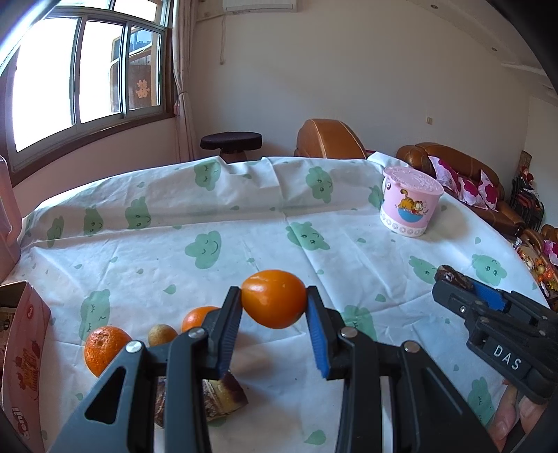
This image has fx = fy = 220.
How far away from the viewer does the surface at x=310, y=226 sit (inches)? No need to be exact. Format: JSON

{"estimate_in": 11}

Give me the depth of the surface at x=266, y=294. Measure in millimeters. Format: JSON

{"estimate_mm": 109}

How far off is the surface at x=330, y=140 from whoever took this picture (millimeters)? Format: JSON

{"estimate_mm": 1131}

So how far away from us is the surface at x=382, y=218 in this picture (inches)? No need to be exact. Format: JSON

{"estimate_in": 12}

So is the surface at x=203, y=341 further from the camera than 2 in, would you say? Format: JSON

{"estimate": true}

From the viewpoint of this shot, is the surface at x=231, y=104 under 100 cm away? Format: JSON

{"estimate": false}

